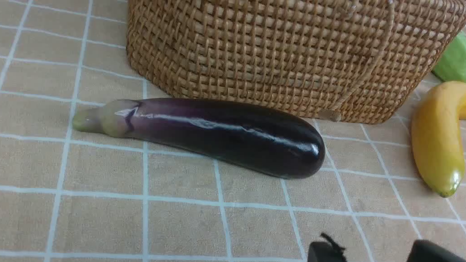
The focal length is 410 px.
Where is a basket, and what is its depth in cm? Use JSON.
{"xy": [306, 58], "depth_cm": 29.0}
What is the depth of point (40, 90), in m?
0.279
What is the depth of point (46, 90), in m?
0.281
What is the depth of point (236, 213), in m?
0.256
